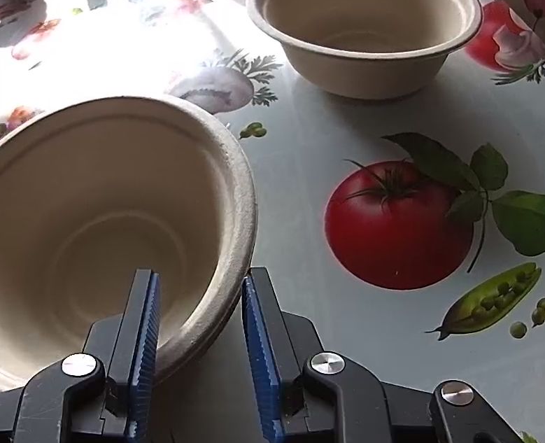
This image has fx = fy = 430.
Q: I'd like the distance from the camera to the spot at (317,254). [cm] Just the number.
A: 18.6
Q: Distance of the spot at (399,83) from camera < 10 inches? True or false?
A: true
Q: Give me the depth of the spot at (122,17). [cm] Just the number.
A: 33.0
